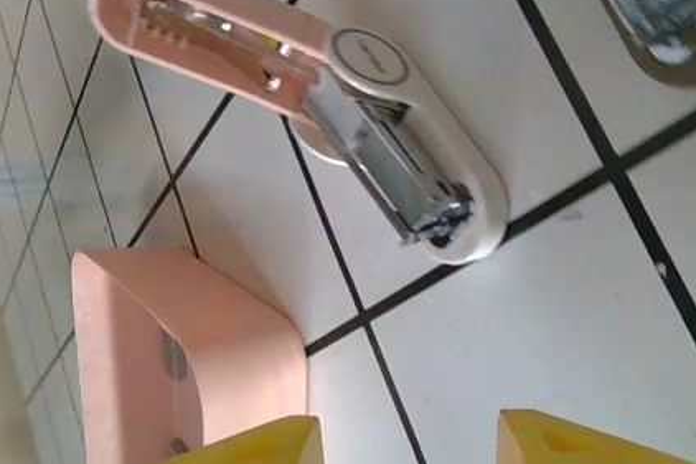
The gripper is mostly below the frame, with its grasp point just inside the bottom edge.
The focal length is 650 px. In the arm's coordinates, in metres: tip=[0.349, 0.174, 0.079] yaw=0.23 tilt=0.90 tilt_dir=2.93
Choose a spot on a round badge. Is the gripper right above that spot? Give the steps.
Round badge: at (370, 56)
Spot straight below the gripper: (641, 344)
Offset right in the image ≈ -0.065 m
Offset up in the image ≈ 0.064 m
Image right, in the arm's axes = (cos(yaw), sin(yaw)) = (cos(0.23), sin(0.23)) = (0.974, 0.228)
Image up, in the arm's axes = (-sin(yaw), cos(yaw)) = (-0.228, 0.974)
Move = offset right · image right + offset up · image up = -0.065 · (0.974, 0.228) + 0.064 · (-0.228, 0.974) = (-0.078, 0.048) m
New position = tip + move = (0.349, 0.174) + (-0.078, 0.048) = (0.271, 0.222) m
Distance to move = √((-0.078)² + 0.048²) = 0.092 m
Lined up (within 0.02 m)? 0.092 ≥ 0.02, so no
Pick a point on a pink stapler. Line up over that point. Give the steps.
Pink stapler: at (299, 85)
Spot straight below the gripper: (641, 344)
Offset right in the image ≈ -0.083 m
Offset up in the image ≈ 0.057 m
Image right, in the arm's axes = (cos(yaw), sin(yaw)) = (cos(0.23), sin(0.23)) = (0.974, 0.228)
Image up, in the arm's axes = (-sin(yaw), cos(yaw)) = (-0.228, 0.974)
Move = offset right · image right + offset up · image up = -0.083 · (0.974, 0.228) + 0.057 · (-0.228, 0.974) = (-0.094, 0.037) m
New position = tip + move = (0.349, 0.174) + (-0.094, 0.037) = (0.255, 0.211) m
Distance to move = √((-0.094)² + 0.037²) = 0.101 m
Lined up already (within 0.02 m)? 0.101 ≥ 0.02, so no
